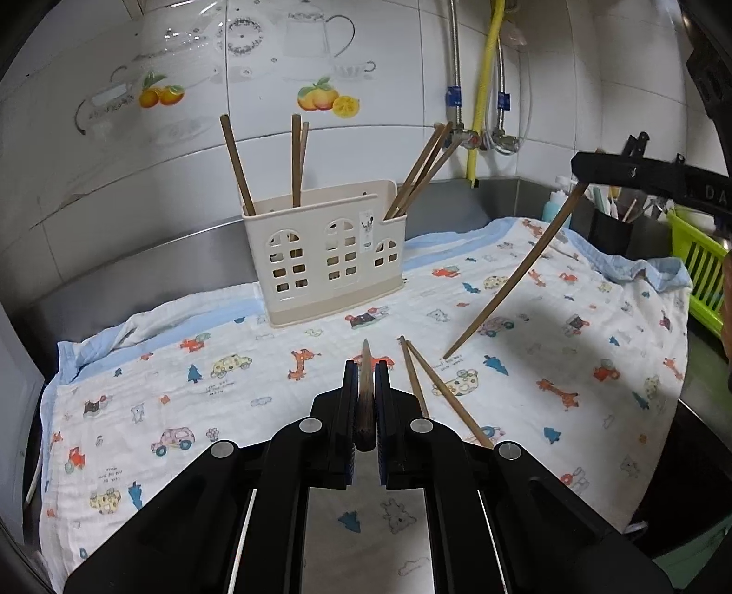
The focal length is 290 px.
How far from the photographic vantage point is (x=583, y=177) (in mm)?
115

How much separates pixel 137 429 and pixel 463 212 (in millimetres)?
656

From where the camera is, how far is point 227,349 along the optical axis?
1.006 ft

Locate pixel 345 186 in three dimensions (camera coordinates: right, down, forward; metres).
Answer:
(-0.026, -0.142, 0.349)

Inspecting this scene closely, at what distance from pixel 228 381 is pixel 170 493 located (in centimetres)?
24.5

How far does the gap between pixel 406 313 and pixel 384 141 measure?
0.29 metres

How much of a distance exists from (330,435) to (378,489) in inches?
5.64

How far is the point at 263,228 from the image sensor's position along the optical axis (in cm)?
27.0

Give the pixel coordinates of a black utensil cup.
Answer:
(610, 233)

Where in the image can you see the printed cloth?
(178,396)

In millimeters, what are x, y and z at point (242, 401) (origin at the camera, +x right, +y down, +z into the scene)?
(-119, 101, 245)

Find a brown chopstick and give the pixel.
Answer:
[365, 401]

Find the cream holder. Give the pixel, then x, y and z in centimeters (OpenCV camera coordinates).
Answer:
(327, 252), at (-4.3, -5.0, 31.5)

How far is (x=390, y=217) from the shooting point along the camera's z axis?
33.5 centimetres

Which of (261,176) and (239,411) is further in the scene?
(261,176)

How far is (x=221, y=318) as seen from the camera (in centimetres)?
35.1

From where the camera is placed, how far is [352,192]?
35.5cm

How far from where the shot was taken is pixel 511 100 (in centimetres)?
50.1

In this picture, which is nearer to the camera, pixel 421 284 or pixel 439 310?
pixel 439 310

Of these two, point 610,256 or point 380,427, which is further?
point 610,256

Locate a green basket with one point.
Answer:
[699, 270]

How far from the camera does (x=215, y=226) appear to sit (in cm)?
34.1
